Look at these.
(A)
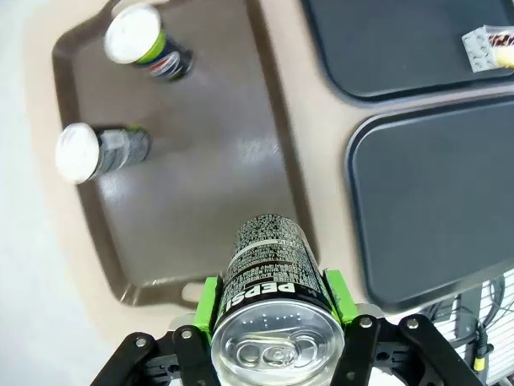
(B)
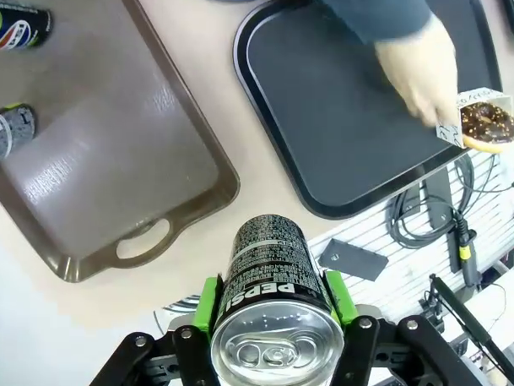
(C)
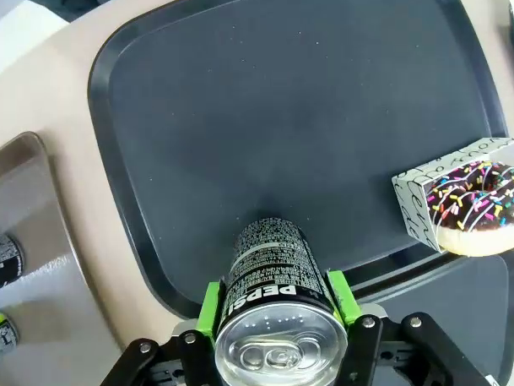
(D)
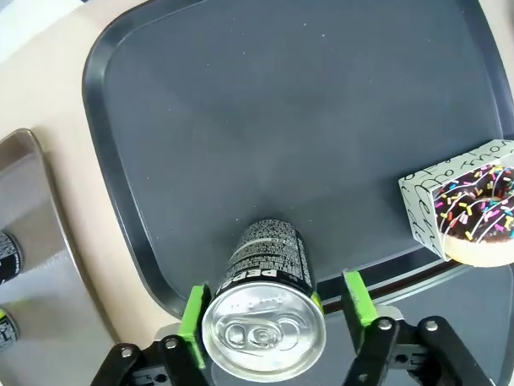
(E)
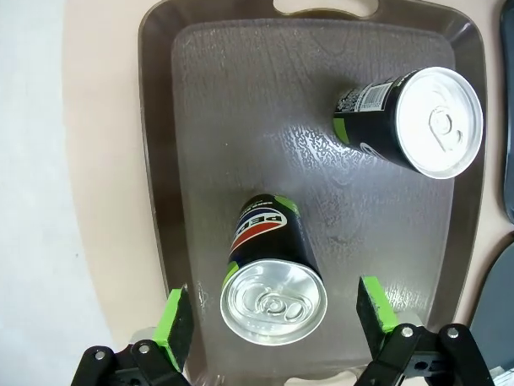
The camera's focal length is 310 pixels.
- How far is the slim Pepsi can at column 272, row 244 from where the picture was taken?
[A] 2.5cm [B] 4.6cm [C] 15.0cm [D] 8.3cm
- C
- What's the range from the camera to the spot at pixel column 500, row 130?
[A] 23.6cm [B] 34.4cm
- A
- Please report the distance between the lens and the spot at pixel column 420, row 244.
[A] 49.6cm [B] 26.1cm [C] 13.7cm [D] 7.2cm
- B
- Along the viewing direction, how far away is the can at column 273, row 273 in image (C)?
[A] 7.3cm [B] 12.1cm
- B
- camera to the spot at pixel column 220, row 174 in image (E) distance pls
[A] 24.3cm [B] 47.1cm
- A
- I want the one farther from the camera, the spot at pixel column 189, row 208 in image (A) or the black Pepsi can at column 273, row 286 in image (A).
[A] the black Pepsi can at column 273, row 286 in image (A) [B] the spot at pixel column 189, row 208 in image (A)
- B
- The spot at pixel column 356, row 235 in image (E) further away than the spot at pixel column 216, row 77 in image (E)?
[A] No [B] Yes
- B
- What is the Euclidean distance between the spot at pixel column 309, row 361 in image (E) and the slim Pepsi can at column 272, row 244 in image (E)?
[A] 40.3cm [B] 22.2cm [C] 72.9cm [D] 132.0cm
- B
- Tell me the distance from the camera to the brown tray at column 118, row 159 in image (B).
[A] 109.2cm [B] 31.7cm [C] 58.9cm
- B
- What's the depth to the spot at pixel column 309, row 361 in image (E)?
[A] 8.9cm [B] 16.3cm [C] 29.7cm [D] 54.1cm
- C
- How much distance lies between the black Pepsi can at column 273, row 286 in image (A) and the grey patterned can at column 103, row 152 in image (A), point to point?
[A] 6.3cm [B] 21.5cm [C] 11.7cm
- B
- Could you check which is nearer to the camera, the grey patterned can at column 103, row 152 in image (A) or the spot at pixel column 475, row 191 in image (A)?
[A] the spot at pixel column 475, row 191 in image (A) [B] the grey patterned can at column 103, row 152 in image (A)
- B
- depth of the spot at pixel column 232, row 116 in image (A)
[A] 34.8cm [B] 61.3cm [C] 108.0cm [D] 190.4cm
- A
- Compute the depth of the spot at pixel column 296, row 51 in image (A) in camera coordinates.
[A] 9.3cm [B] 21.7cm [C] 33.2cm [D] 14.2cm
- C
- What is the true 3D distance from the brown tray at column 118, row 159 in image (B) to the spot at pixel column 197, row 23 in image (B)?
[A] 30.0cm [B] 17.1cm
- B
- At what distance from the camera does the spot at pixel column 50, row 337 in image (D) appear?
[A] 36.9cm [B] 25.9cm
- B
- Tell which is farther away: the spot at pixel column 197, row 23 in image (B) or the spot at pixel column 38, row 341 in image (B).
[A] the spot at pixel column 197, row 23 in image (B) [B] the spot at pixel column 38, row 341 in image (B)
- B
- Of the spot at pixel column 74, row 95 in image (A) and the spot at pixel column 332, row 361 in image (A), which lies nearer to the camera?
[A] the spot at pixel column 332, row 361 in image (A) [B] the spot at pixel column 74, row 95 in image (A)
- A
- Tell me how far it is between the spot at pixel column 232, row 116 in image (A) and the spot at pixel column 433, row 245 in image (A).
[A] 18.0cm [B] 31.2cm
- B
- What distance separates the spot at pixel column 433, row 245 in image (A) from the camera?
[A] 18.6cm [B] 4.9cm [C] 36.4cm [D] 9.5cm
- C
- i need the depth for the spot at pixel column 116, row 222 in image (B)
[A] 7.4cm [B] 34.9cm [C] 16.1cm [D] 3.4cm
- B
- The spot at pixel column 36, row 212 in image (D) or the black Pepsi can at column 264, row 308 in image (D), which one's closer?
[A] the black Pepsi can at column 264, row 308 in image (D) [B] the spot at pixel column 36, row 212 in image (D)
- A
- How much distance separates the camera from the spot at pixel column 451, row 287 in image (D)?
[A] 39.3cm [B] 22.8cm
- B
